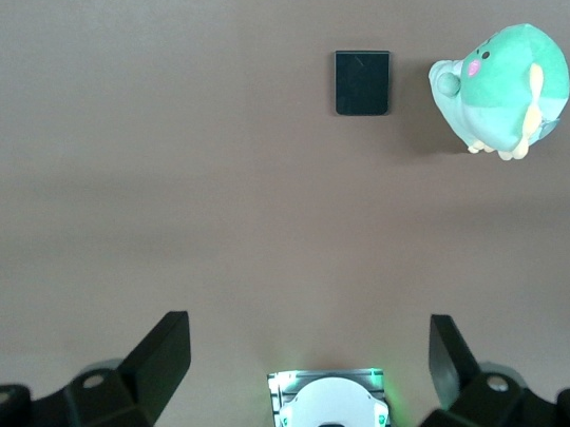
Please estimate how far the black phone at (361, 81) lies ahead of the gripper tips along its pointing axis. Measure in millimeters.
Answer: 406 mm.
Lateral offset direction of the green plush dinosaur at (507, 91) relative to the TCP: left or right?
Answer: Right.
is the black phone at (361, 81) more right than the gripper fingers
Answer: Yes.
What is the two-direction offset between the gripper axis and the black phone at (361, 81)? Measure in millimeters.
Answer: Right: 43 mm, up: 140 mm.
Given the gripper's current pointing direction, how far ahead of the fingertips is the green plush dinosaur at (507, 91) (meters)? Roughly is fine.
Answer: 0.24 m.
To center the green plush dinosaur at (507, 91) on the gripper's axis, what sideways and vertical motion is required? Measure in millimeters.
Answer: Right: 173 mm, up: 114 mm.
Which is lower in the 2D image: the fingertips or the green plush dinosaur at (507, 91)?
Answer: The fingertips.
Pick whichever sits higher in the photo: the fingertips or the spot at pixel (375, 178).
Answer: The spot at pixel (375, 178).
